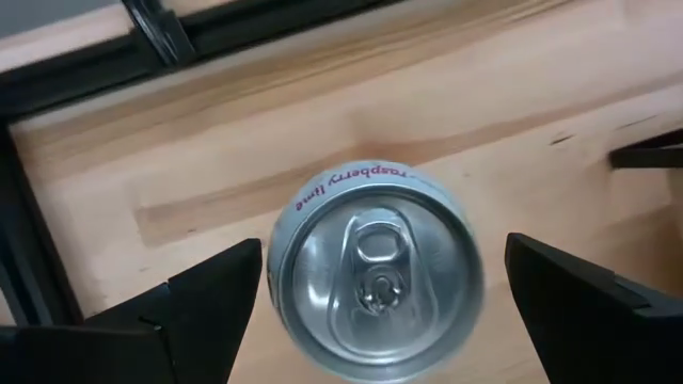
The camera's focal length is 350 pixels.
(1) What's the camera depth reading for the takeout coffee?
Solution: I can't answer that: there isn't a takeout coffee in the photo.
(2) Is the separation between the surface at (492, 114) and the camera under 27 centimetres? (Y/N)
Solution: Y
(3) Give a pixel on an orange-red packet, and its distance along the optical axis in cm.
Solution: I can't tell, because I don't see any orange-red packet.
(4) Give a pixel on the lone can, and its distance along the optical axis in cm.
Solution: (374, 276), 10.2 centimetres
